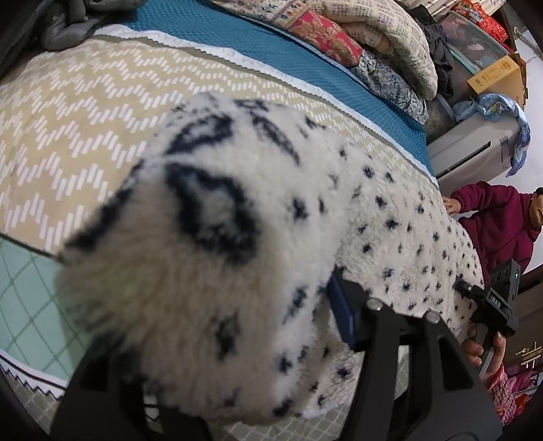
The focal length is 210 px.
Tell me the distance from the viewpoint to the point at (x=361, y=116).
16.4 in.

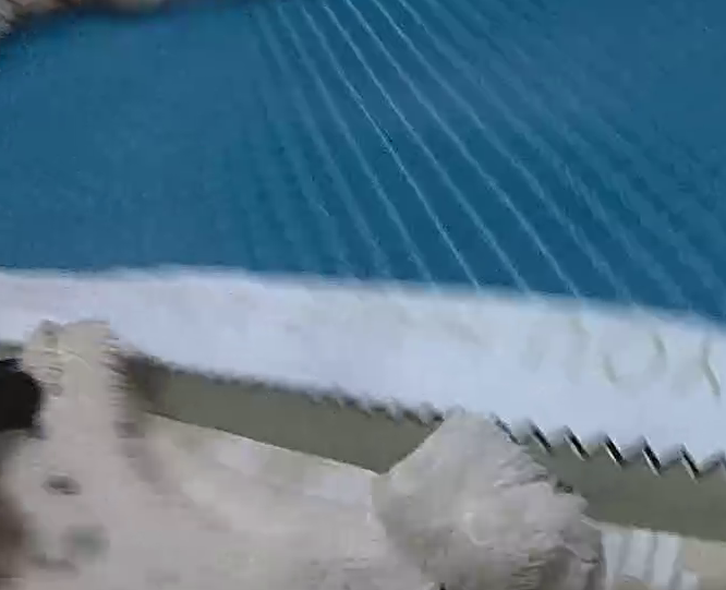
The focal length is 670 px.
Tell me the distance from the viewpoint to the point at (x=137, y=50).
16.6 in.

